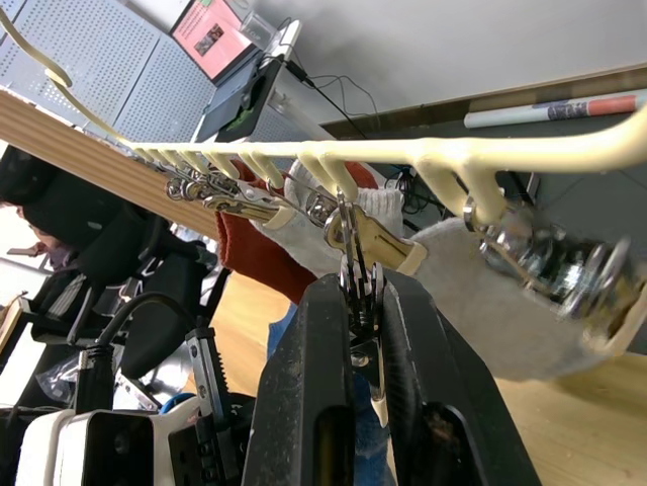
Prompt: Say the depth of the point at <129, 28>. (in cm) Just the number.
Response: 133

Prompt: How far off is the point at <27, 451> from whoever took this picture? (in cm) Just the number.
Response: 15

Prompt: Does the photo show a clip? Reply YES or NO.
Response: YES

